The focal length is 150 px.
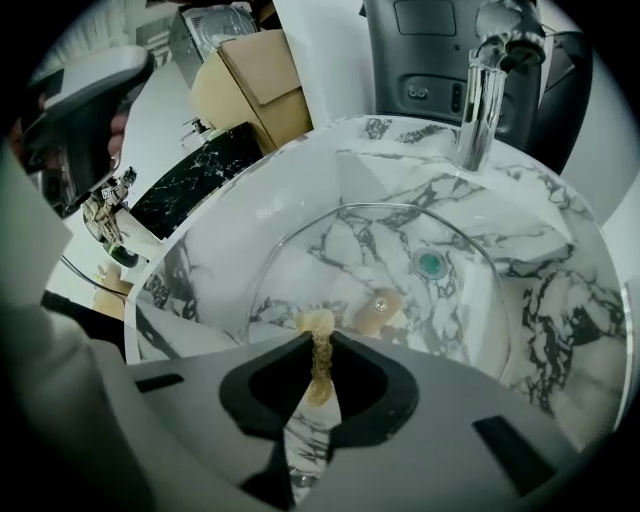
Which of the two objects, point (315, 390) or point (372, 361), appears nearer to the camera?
point (372, 361)

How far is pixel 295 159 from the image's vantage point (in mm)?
171

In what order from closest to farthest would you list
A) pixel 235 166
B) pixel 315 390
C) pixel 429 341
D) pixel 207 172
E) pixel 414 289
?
pixel 315 390 < pixel 429 341 < pixel 414 289 < pixel 207 172 < pixel 235 166

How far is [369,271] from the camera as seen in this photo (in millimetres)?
229

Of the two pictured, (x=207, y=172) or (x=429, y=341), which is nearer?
(x=429, y=341)

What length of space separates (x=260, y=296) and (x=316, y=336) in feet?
0.517

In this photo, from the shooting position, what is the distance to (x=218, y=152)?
395 millimetres

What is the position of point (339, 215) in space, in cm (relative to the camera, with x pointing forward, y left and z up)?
(31.1, -3.7, 8.8)

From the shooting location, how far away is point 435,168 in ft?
0.477

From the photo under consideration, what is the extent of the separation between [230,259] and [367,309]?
0.574 feet

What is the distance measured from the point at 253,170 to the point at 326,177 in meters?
0.125

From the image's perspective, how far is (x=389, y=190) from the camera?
0.212m

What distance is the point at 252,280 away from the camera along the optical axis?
199 mm

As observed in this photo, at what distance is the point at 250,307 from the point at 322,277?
0.403ft

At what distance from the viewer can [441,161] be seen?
6.00 inches

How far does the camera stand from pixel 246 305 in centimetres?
20.7

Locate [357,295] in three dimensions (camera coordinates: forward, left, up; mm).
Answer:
(212, -51, -55)

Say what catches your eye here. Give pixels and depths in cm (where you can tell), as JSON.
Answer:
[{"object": "chrome faucet", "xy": [488, 81]}, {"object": "green drain", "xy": [431, 262], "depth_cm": 21.4}, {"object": "marble sink", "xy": [560, 260]}, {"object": "round glass pot lid", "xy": [399, 254]}, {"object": "tan sponge", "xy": [318, 325], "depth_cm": 10.4}]
